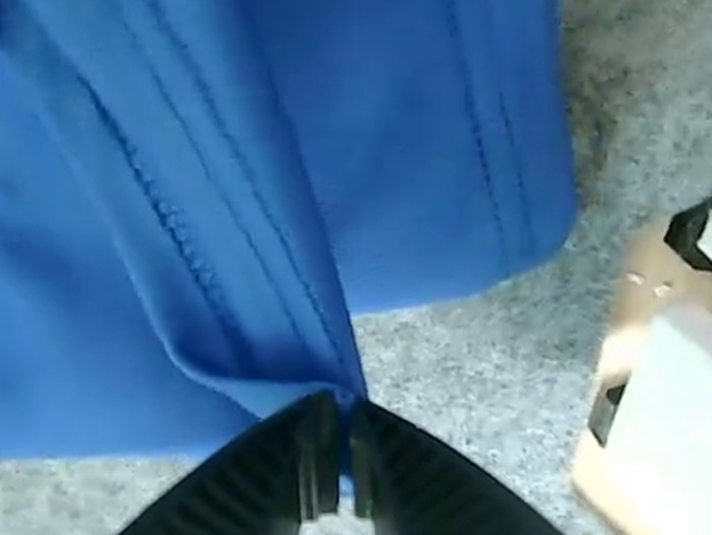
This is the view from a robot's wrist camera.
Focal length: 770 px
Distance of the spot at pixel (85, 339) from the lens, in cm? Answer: Around 16.7 cm.
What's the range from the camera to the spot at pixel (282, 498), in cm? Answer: Depth: 10.5 cm.
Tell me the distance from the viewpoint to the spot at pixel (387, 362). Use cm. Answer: I'd estimate 18.7 cm.
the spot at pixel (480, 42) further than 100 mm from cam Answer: Yes
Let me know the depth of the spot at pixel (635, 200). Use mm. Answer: Close to 175 mm.
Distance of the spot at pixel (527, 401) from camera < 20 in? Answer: Yes
